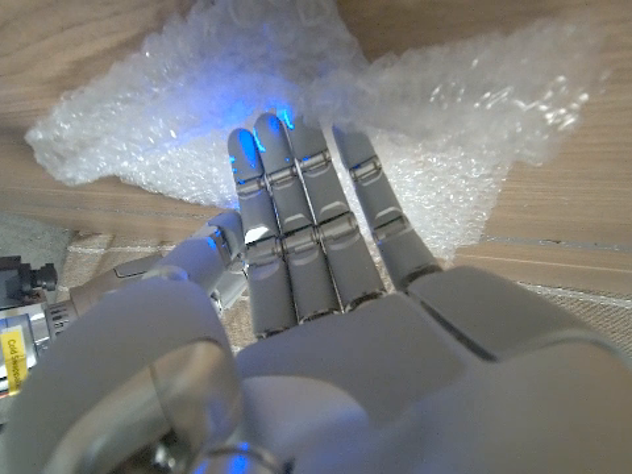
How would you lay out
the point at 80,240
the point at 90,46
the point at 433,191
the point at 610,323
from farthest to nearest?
the point at 80,240, the point at 610,323, the point at 433,191, the point at 90,46

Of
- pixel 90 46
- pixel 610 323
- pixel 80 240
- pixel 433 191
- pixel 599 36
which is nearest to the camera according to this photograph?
pixel 599 36

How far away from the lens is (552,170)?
0.18 metres

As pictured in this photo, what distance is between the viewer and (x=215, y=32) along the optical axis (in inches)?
4.29

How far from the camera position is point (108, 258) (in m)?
0.77

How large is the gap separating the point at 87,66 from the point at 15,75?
57 mm

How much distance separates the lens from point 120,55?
12.6 centimetres

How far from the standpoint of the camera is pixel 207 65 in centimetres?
12.0

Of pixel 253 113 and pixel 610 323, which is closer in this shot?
pixel 253 113

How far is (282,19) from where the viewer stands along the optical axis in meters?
0.10

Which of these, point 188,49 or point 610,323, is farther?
point 610,323

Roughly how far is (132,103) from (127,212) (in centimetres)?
38.6

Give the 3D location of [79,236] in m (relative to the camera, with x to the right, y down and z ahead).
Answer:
(-0.698, -0.002, 0.800)

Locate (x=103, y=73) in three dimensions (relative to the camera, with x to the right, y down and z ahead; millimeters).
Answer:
(-105, -74, 137)

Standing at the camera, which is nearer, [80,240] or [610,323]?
[610,323]

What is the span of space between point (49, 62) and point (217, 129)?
0.291 ft

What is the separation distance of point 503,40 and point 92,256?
3.220ft

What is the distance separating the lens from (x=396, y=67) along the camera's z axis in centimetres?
11.6

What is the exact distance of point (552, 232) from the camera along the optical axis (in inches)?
11.16

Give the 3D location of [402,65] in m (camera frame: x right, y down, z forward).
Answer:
(0.032, -0.059, 0.115)

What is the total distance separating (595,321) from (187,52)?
26.90 inches

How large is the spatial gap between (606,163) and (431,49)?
129 mm

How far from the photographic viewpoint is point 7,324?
0.18 m
